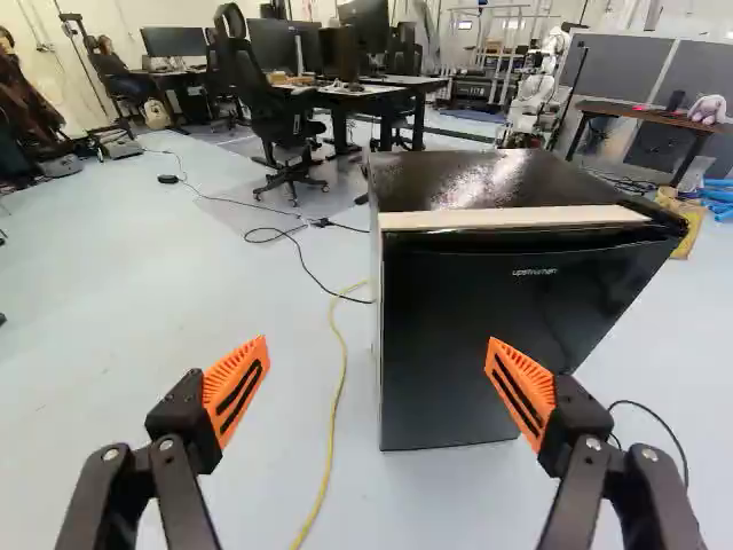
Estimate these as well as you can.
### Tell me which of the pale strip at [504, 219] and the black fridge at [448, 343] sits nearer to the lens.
pale strip

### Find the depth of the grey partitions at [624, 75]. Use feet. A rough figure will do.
8

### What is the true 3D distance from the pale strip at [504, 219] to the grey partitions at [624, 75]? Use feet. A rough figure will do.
11

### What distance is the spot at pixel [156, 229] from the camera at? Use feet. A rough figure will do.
7

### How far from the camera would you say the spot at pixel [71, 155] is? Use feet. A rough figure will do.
10

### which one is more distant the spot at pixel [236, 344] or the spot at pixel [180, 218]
spot at pixel [180, 218]

